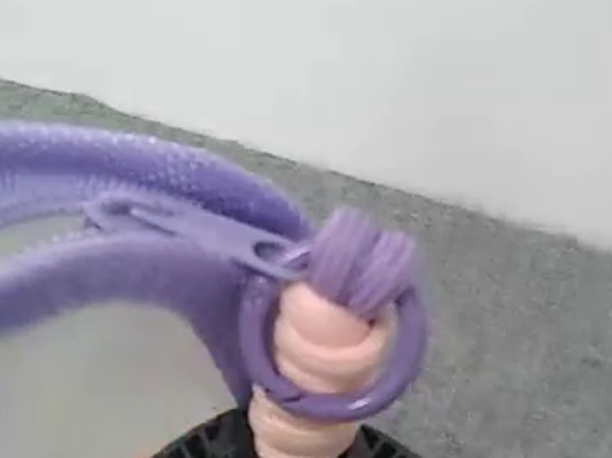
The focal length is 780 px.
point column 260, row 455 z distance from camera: 12 cm
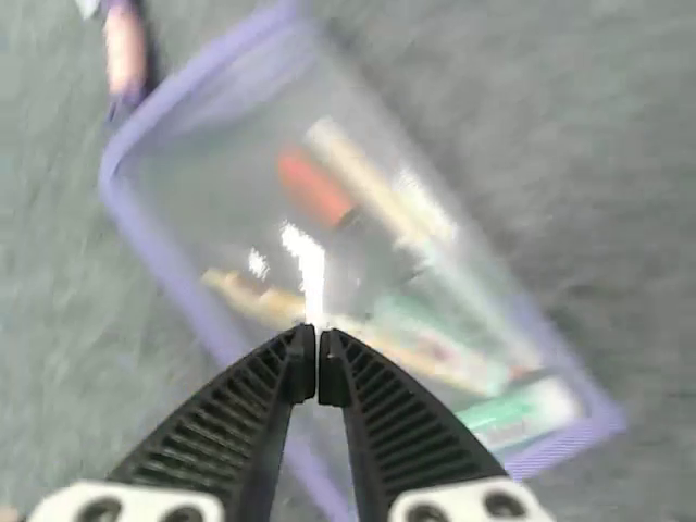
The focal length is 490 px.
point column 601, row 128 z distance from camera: 22 cm
